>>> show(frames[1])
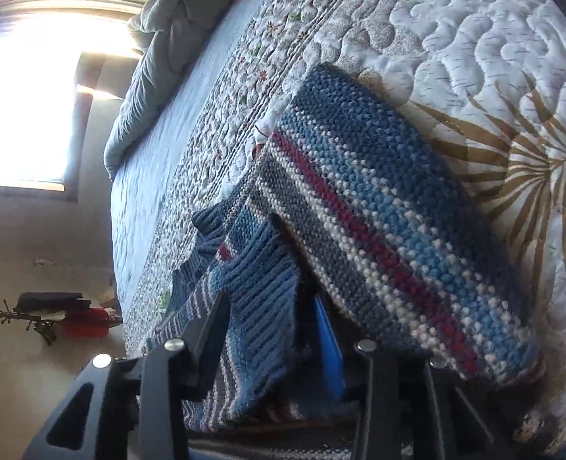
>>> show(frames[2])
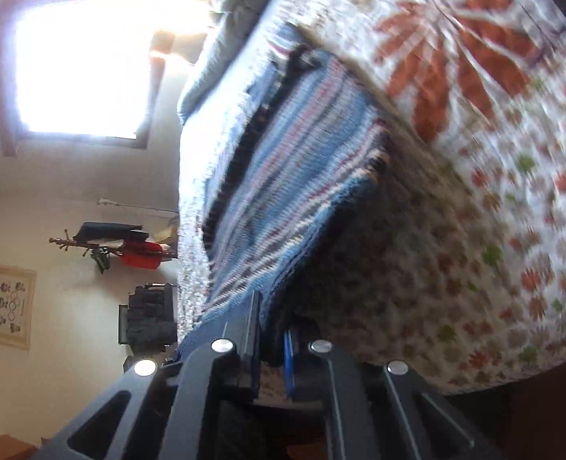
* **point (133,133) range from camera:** 192cm
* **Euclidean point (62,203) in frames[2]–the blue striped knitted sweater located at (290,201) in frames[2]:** 306cm
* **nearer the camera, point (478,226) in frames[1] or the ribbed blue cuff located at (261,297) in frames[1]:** point (478,226) in frames[1]
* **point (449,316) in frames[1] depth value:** 6cm
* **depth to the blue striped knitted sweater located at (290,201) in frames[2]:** 27cm
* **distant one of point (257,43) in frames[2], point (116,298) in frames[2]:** point (116,298) in frames[2]
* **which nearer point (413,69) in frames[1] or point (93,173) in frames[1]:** point (413,69) in frames[1]
